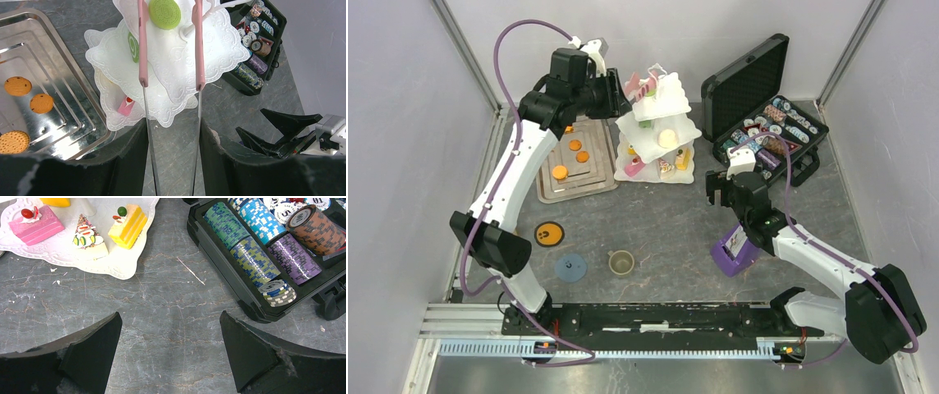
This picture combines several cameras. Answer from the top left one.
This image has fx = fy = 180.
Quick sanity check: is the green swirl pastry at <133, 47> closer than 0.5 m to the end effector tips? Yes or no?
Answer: yes
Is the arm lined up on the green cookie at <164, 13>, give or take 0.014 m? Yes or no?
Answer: no
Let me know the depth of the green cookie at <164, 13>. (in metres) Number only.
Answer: 0.22
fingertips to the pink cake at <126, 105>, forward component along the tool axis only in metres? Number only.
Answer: 0.17
